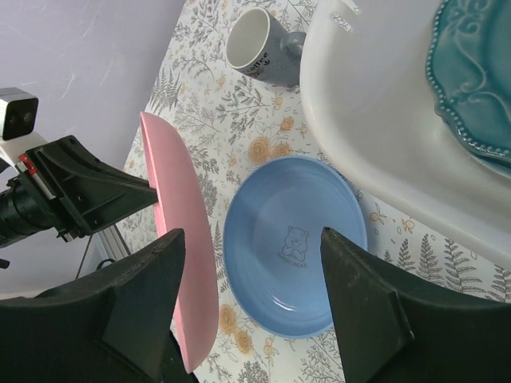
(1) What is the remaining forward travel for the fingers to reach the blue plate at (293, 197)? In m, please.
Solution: 0.157 meters
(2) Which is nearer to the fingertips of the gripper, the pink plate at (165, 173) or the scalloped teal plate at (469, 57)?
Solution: The pink plate
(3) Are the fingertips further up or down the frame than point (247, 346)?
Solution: Up
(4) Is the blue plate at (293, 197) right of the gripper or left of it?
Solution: Right
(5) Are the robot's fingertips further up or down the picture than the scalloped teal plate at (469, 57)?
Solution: Down
